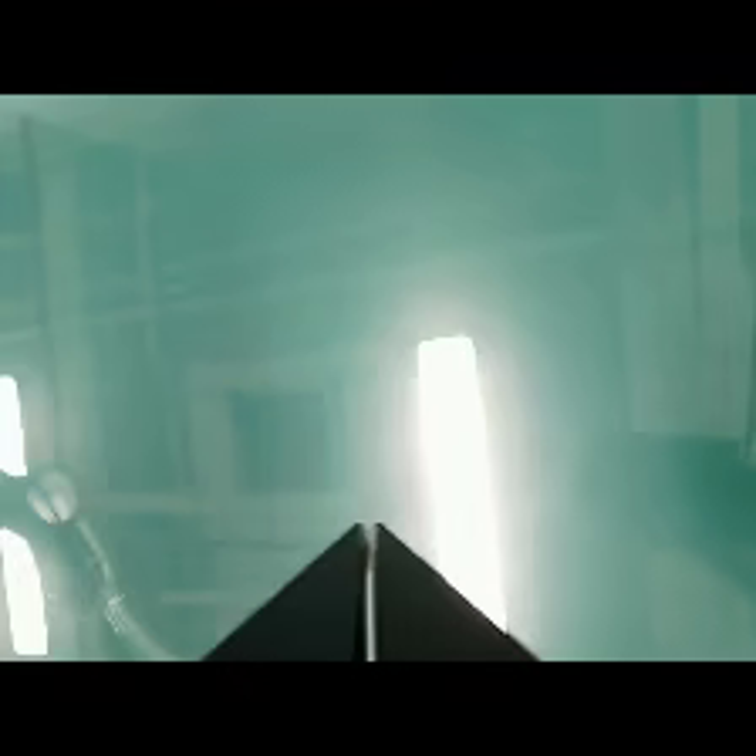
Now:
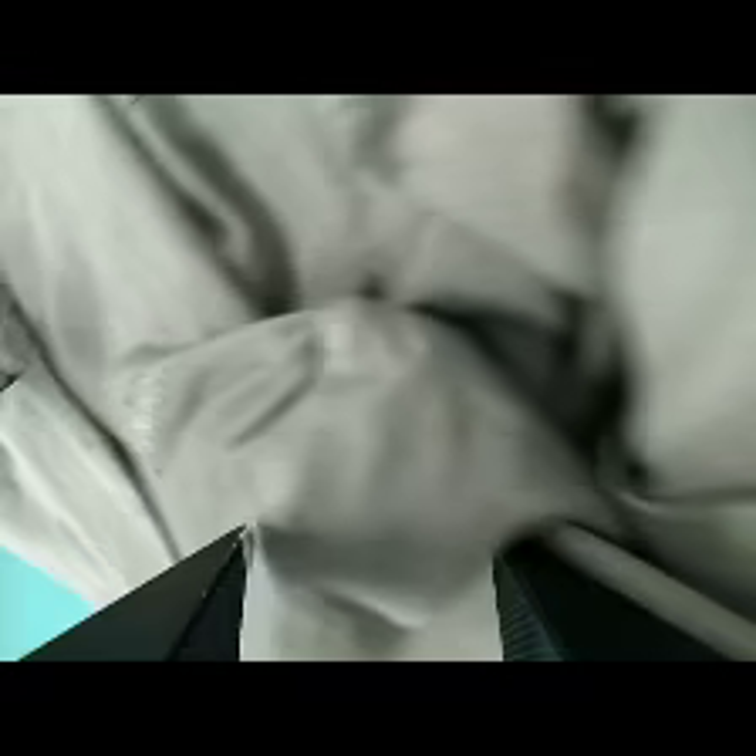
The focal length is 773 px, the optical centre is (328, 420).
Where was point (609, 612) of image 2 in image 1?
on the gripper
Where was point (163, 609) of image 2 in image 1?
on the gripper
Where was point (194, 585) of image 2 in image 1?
on the gripper
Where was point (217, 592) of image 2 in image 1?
on the gripper
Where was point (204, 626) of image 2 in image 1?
on the gripper
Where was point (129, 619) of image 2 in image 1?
on the gripper
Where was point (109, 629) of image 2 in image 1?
on the gripper
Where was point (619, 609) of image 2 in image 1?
on the gripper
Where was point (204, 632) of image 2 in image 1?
on the gripper
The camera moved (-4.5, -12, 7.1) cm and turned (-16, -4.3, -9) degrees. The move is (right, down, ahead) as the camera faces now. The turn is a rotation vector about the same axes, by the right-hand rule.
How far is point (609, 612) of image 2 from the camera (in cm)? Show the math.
Match in image 1: it moves with the camera, so can't triangulate
Depth by eye ≈ 14.0 cm
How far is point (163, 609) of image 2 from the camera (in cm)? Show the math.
Match in image 1: it moves with the camera, so can't triangulate
Depth by eye ≈ 14.7 cm
